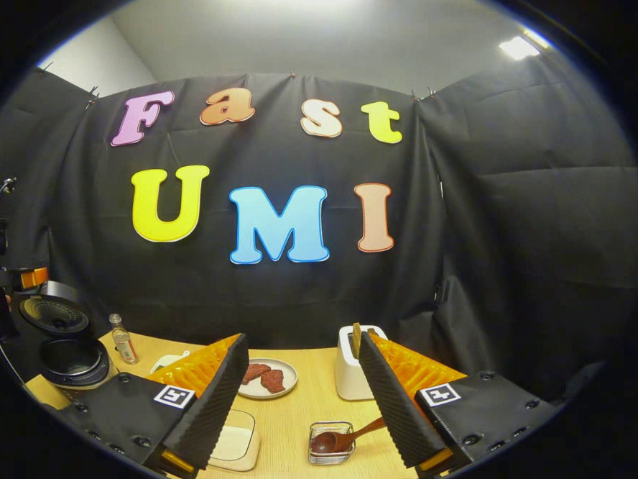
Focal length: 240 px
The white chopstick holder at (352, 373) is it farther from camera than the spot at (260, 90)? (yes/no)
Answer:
no
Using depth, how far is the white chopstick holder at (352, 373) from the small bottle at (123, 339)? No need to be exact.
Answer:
65 centimetres
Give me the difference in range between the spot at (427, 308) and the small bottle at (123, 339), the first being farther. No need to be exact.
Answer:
50 centimetres
